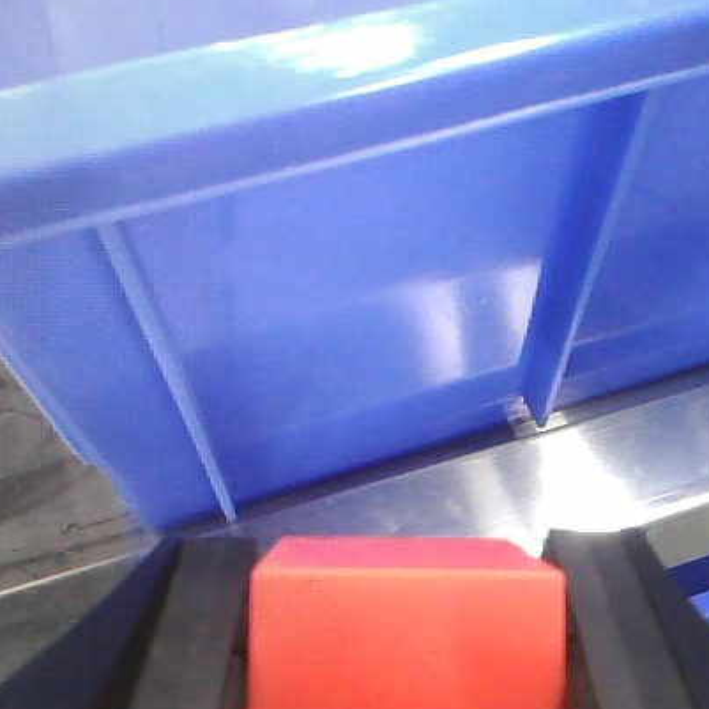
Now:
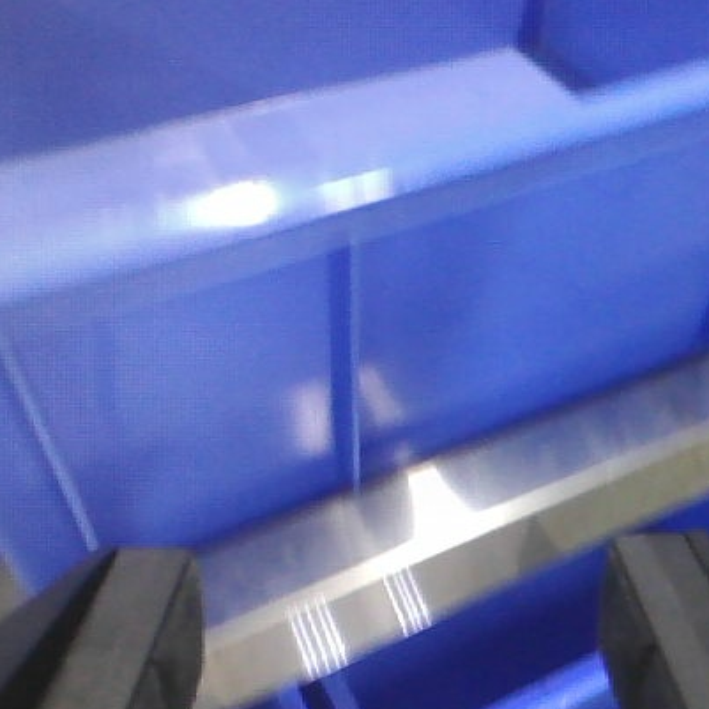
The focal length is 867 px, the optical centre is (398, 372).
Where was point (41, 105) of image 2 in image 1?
out of view
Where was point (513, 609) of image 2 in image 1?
hidden
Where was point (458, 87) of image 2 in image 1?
out of view
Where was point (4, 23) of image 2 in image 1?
out of view
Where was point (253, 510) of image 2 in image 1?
[407, 437]
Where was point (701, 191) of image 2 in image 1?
out of view
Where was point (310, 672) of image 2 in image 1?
hidden
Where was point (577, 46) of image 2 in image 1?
out of view
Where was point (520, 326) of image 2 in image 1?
out of view
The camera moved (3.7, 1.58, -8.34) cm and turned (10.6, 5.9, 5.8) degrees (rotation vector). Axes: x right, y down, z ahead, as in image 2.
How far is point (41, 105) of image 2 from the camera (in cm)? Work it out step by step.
Match in image 1: out of view, so can't triangulate
Estimated depth ≈ 50.6 cm
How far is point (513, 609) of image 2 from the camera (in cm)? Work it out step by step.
Match in image 1: hidden, so can't triangulate
Estimated depth ≈ 89.2 cm
